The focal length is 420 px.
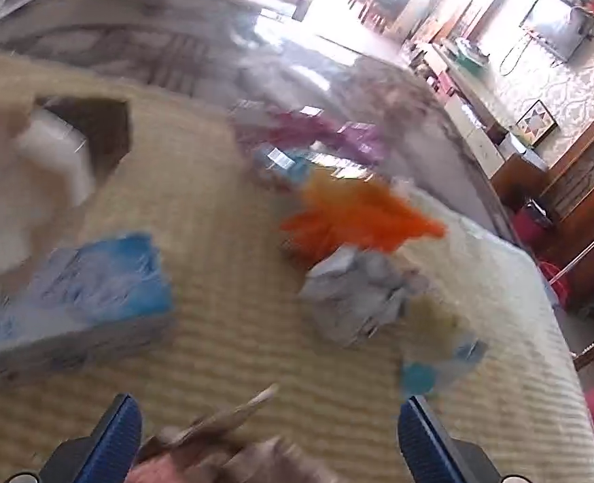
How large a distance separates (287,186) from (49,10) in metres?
0.434

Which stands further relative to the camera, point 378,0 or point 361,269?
point 378,0

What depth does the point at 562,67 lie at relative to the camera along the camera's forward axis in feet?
8.059

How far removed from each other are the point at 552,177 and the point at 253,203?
2714 mm

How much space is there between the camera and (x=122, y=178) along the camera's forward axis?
269 millimetres

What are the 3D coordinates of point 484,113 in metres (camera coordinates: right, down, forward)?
(1.363, -0.955, 2.732)

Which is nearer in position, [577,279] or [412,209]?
[412,209]

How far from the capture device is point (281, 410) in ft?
0.681

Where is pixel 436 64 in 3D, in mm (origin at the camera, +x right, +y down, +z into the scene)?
(1265, -1618, 3405)

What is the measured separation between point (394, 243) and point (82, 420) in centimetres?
20.1

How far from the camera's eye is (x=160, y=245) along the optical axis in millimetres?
246

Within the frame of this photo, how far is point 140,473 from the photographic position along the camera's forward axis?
0.116m

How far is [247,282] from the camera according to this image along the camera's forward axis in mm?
256

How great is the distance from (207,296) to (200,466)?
125mm

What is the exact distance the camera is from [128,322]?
0.170 m

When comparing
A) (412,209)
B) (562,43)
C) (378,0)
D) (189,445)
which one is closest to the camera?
(189,445)

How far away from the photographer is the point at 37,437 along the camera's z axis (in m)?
0.144

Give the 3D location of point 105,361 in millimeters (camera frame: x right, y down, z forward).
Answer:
(-93, 57, 183)

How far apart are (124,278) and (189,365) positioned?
0.058 metres

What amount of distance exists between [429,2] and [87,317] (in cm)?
524.0

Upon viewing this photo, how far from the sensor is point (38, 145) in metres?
0.123

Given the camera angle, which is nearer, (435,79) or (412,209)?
(412,209)

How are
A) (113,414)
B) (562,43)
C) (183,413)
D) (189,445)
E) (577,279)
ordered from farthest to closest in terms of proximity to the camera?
(562,43)
(577,279)
(183,413)
(189,445)
(113,414)
